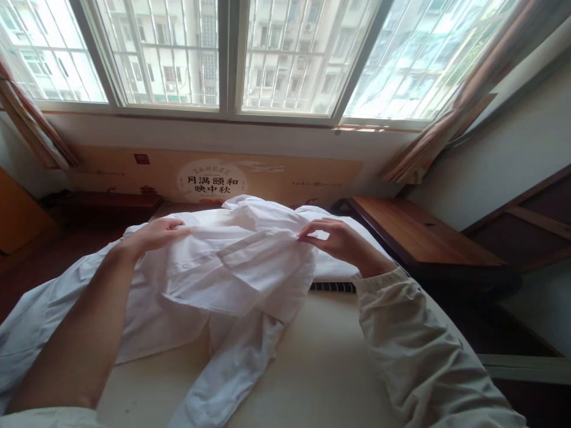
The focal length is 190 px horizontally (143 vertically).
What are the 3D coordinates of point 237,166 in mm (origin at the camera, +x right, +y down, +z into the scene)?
(-349, -452, 1311)

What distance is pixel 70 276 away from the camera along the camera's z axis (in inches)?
12.29

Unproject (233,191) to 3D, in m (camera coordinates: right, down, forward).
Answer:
(-0.410, -0.229, 1.430)

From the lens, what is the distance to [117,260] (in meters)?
0.244

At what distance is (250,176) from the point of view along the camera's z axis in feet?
4.541

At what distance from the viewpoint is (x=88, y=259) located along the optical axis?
0.352 meters

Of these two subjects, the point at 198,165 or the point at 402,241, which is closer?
the point at 402,241

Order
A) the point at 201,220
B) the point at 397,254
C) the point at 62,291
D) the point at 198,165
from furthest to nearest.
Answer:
1. the point at 198,165
2. the point at 397,254
3. the point at 201,220
4. the point at 62,291

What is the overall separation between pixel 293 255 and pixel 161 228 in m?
0.276

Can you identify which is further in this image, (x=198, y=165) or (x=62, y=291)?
(x=198, y=165)

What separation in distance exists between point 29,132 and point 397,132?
220.6cm

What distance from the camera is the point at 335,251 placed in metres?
0.376

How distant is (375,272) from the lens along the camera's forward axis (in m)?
0.350

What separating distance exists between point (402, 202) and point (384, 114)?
2.609ft

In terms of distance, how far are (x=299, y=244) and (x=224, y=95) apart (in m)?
1.200

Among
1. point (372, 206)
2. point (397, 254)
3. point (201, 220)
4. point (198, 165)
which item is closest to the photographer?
point (201, 220)

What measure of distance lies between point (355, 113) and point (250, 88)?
0.762 meters

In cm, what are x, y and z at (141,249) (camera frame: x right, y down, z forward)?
(-24.7, 8.3, 27.5)

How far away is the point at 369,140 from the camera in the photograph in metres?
1.405

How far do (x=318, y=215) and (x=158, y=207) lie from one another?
1.349 meters

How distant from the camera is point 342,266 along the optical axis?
18.98 inches

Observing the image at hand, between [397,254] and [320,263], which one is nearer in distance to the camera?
[320,263]

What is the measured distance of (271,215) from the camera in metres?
0.478
